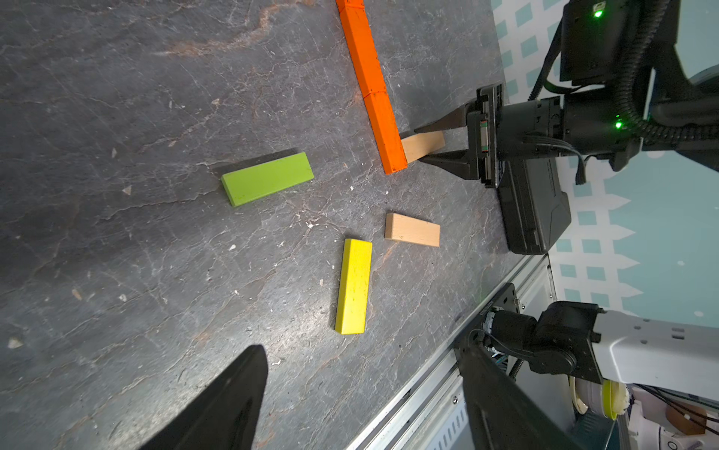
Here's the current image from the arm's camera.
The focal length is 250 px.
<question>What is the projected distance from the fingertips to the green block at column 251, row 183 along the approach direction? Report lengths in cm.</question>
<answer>13.4 centimeters</answer>
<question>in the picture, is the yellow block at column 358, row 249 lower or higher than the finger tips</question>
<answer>higher</answer>
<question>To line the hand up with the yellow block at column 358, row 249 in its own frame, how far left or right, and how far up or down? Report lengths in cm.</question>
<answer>left 0.4 centimeters and down 5.8 centimeters</answer>
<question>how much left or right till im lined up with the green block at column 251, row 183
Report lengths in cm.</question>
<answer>left 9.1 centimeters</answer>
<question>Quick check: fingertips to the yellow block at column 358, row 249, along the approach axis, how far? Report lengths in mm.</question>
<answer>160 millimeters</answer>
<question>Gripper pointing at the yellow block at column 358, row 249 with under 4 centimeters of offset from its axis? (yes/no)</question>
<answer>no</answer>
